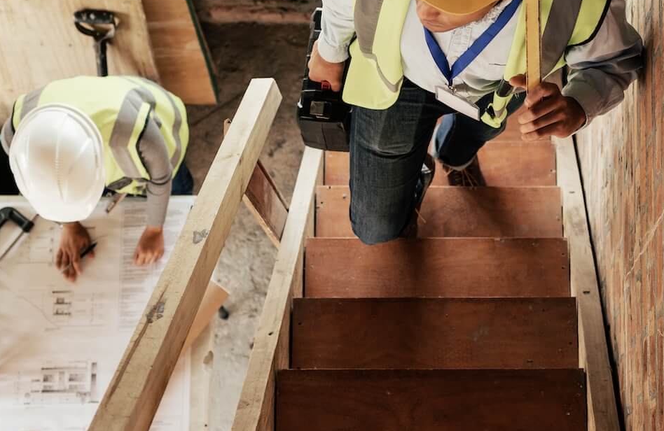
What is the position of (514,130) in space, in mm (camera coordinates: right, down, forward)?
(969, -452, 4724)

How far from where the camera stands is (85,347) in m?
3.89

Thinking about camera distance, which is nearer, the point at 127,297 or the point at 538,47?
the point at 538,47

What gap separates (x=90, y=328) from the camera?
12.9 ft

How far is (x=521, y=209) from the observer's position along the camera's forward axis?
163 inches

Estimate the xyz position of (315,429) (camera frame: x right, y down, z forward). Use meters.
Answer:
(-0.06, 0.78, 3.32)

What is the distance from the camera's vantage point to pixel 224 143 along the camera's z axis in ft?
10.5

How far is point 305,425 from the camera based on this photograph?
3328 millimetres

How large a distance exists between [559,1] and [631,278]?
95cm

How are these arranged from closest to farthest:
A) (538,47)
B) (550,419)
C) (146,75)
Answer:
(538,47) < (550,419) < (146,75)

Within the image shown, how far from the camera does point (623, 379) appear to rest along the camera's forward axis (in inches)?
117

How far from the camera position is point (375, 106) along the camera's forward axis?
302 centimetres

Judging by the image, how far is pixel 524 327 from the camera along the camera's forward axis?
11.4ft

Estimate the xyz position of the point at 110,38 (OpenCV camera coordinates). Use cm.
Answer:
(-122, -98, 503)

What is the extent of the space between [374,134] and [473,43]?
83 centimetres

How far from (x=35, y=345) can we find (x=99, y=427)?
1.94 meters

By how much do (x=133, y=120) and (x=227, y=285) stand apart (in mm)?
1525

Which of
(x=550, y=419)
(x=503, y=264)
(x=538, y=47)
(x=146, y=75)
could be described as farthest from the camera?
(x=146, y=75)

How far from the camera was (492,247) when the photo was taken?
381 cm

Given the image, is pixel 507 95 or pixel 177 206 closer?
pixel 507 95

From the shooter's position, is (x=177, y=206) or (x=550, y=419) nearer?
(x=550, y=419)

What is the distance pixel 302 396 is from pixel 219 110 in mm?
2757

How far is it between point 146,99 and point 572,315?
208 centimetres
